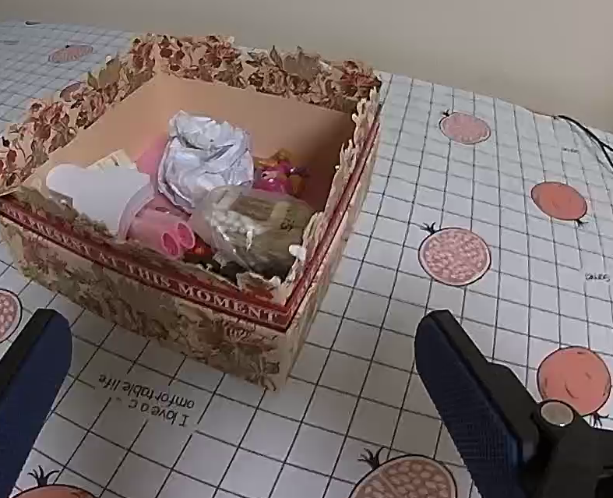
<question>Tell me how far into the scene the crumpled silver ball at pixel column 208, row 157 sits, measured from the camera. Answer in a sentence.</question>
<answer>From the look of it, the crumpled silver ball at pixel column 208, row 157 is 0.384 metres from the camera.</answer>
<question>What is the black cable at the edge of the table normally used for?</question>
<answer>Carrying power or data</answer>
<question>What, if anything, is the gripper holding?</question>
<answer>Nothing</answer>
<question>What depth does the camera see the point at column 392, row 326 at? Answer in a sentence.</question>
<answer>Relative to the camera, the point at column 392, row 326 sits at a depth of 0.341 metres.</answer>
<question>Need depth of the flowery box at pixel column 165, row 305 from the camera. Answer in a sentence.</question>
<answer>The flowery box at pixel column 165, row 305 lies at roughly 0.265 metres from the camera.</answer>
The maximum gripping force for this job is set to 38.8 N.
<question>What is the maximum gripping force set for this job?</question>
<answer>The maximum gripping force is set to 38.8 N.</answer>
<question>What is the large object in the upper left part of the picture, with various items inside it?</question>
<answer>An open box with a floral pattern</answer>
